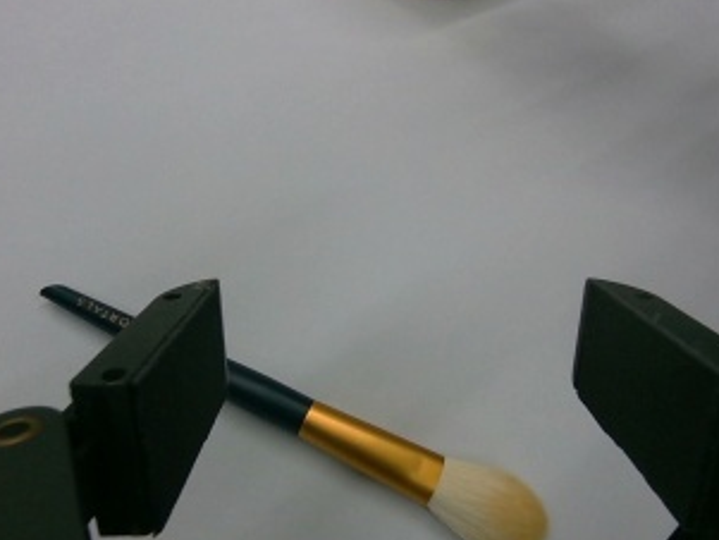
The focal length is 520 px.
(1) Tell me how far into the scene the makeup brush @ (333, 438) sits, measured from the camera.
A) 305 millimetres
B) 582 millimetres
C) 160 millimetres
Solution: C
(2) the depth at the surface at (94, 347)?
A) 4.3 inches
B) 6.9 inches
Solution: B
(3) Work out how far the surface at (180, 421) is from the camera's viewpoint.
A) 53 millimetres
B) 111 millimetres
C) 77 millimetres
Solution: C
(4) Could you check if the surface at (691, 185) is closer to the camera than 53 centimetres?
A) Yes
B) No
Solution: A
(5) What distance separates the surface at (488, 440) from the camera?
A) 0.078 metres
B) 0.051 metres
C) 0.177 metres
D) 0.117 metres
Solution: C
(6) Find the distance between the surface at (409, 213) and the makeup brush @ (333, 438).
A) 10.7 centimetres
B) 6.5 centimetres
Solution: A
